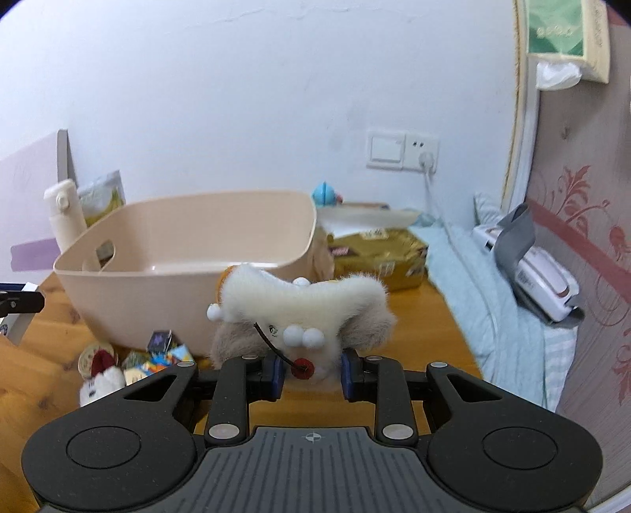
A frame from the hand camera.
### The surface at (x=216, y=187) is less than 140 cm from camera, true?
yes

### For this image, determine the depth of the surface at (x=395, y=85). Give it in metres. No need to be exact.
The depth is 0.52 m.

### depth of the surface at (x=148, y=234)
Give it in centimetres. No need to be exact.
Maybe 41 cm.

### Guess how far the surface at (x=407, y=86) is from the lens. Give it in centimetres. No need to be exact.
Maybe 52 cm.

